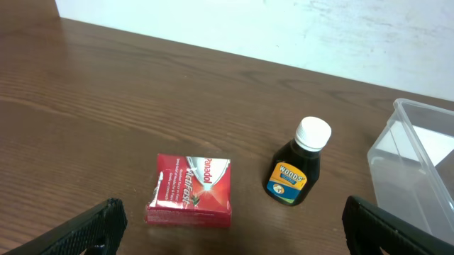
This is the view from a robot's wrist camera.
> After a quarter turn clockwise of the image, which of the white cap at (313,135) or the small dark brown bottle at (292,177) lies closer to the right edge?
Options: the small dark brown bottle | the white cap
the white cap
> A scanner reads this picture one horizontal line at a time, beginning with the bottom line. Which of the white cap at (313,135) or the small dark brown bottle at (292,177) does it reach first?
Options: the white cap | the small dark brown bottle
the small dark brown bottle
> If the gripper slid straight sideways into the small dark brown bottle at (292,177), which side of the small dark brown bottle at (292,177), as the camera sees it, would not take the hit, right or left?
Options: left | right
right
